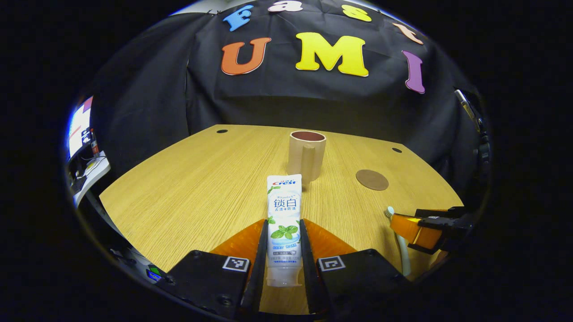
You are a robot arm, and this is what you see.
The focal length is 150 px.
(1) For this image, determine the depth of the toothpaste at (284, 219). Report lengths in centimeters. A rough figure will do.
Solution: 13
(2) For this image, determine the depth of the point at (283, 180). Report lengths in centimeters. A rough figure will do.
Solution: 16
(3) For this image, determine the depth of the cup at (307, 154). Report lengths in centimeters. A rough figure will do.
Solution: 24
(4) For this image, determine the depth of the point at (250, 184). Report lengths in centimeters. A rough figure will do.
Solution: 28
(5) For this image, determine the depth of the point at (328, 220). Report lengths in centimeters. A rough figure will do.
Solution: 20
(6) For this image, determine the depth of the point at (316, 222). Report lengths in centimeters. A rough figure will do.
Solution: 20
